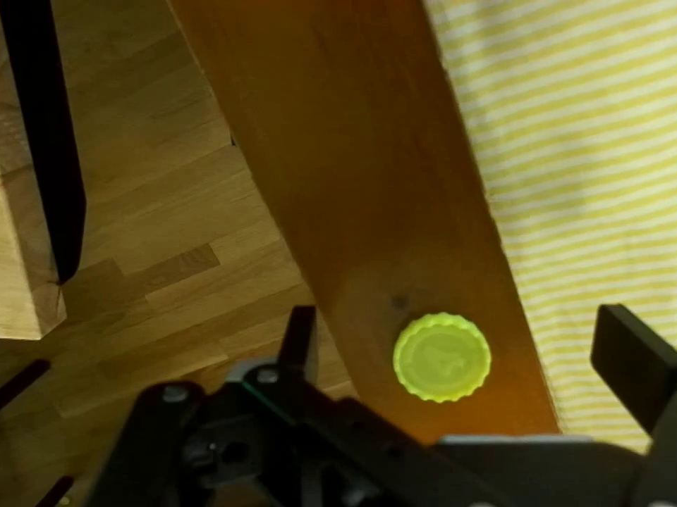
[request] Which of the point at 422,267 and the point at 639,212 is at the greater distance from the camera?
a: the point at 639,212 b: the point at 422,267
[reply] a: the point at 639,212
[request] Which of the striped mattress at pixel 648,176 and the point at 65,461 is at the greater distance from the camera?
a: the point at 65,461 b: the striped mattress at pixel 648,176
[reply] a: the point at 65,461
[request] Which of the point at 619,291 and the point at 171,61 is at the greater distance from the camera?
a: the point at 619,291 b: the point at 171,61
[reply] b: the point at 171,61
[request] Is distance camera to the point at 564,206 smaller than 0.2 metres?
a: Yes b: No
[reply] b: No
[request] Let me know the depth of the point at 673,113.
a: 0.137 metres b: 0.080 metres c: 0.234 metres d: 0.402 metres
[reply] c: 0.234 metres
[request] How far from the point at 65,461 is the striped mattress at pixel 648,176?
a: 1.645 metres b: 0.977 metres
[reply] a: 1.645 metres
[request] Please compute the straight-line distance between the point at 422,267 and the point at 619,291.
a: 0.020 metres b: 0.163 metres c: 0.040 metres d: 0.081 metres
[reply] b: 0.163 metres
